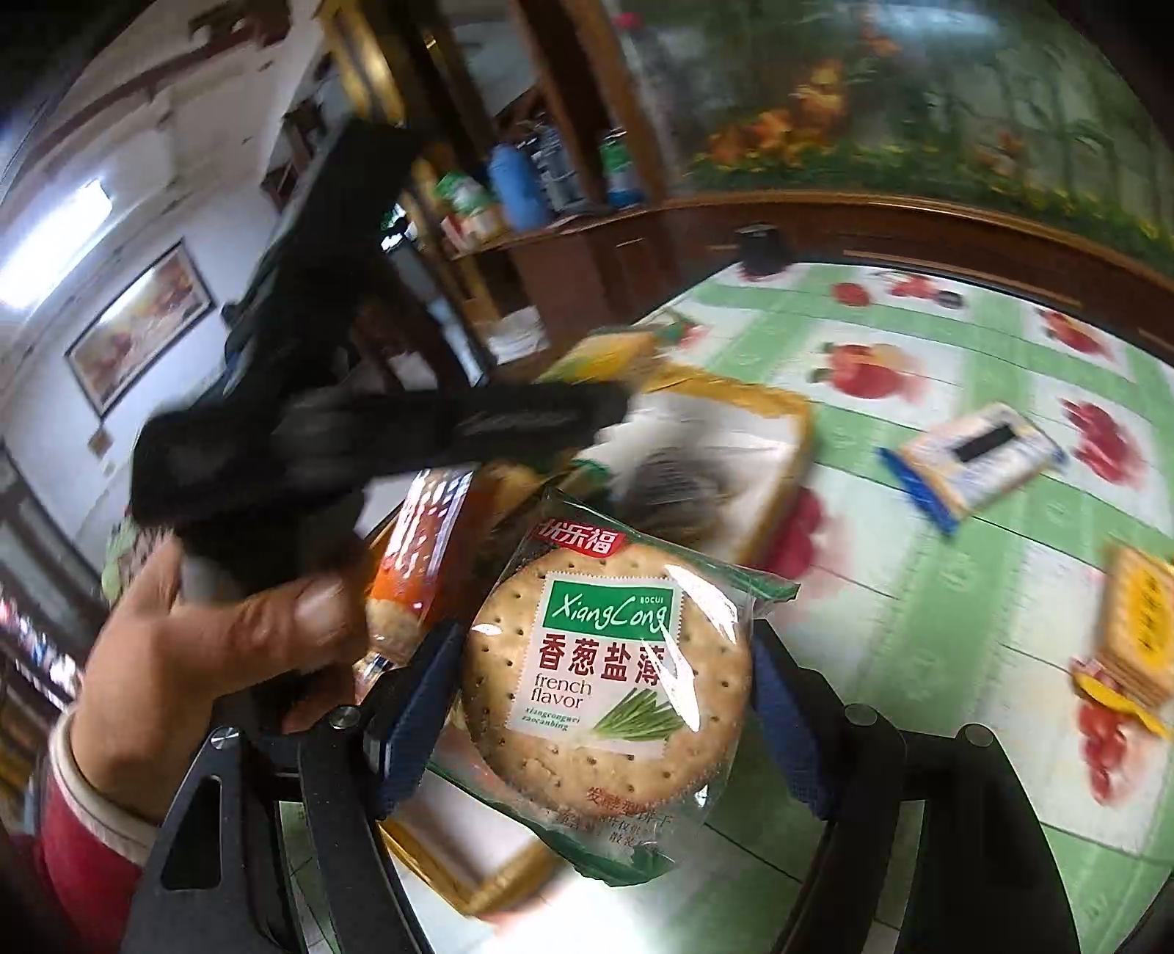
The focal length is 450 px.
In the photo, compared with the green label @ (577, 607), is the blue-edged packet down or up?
up
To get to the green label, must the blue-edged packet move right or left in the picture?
left
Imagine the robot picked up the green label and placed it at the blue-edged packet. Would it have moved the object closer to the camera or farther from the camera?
farther
